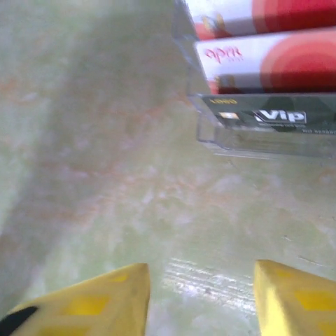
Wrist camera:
**Question:** State the lateral offset of the credit cards at (x=286, y=66) with respect to the gripper tips.
**Answer:** Around 4.4 cm right.

**Question:** What's the along-axis gap between the gripper tips and the credit cards at (x=286, y=66)?
**Answer:** Around 7.9 cm to go.

**Question:** I'd like to know the vertical offset, gripper frame, from my fingers' line to the credit cards at (x=286, y=66).
**Answer:** Roughly 6.1 cm up.

